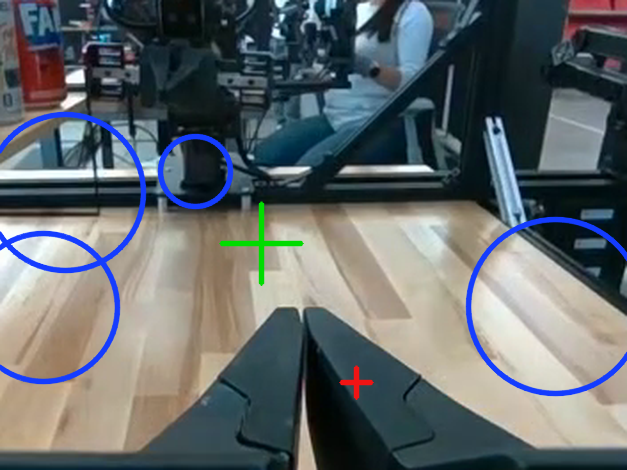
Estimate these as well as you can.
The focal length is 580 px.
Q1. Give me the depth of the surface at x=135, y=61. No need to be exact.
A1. 22 inches

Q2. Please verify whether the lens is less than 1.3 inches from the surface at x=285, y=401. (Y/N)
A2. N

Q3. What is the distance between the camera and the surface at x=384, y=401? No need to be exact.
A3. 3 inches

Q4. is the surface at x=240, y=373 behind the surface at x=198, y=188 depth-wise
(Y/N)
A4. N

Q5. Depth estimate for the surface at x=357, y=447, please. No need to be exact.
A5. 3 inches

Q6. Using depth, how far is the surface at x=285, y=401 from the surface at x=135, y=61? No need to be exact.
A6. 22 inches

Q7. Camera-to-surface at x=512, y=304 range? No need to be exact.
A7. 21 inches

